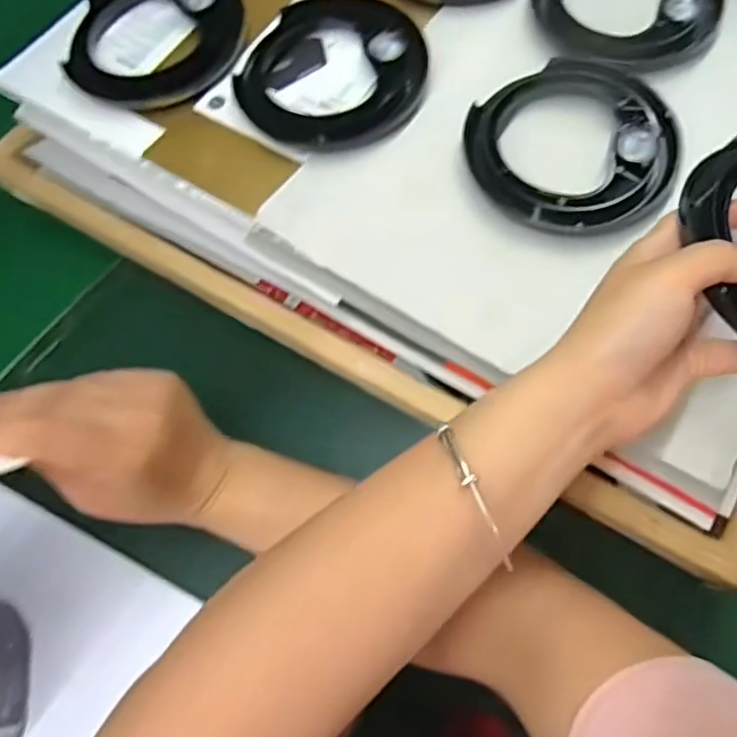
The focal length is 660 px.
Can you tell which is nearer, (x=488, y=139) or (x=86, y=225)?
(x=488, y=139)

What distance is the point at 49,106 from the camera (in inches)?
19.09

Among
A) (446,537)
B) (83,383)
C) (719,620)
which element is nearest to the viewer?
(446,537)

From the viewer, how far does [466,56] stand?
426mm

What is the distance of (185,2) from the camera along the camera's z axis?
0.483 m

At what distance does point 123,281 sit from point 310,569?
13.71 inches

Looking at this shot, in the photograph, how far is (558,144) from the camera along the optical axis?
0.398m

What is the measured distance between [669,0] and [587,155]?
0.139 meters

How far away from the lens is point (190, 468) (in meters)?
0.383

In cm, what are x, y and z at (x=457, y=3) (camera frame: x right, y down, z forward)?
(6.7, -27.2, 45.5)

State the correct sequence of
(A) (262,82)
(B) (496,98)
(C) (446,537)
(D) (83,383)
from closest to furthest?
(C) (446,537), (D) (83,383), (B) (496,98), (A) (262,82)

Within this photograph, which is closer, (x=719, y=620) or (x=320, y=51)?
(x=320, y=51)

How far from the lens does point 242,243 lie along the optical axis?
0.444m

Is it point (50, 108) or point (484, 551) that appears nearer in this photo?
point (484, 551)

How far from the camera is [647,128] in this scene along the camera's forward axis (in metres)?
0.378

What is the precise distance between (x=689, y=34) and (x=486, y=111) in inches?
6.16

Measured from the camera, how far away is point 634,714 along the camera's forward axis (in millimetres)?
276

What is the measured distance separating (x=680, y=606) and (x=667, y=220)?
930mm

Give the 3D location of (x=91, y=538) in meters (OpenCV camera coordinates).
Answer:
(-0.179, 0.108, 0.482)

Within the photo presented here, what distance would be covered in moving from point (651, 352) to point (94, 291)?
1.379 feet

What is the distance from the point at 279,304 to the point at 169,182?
0.111 meters

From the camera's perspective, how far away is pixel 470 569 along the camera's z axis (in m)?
0.265

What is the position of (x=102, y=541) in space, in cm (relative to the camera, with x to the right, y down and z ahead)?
(-17.3, 11.0, 48.5)
